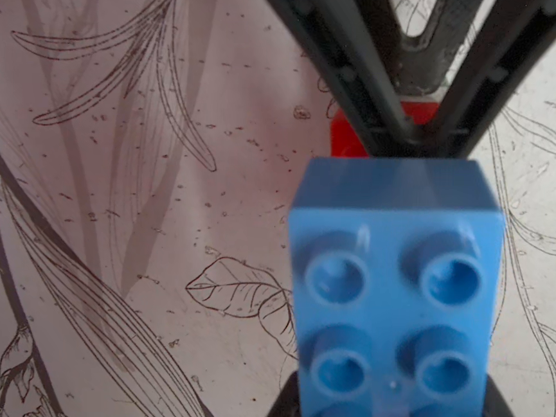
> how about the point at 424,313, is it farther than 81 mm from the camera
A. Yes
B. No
B.
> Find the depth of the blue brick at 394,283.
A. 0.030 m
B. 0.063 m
B.
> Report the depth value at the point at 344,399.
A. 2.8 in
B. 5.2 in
A.
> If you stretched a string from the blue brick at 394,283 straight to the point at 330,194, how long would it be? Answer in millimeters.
15 mm
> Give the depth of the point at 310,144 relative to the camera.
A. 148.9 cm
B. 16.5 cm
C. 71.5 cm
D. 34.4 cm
B.
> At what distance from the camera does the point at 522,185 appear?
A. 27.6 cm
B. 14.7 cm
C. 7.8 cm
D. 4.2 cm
B.
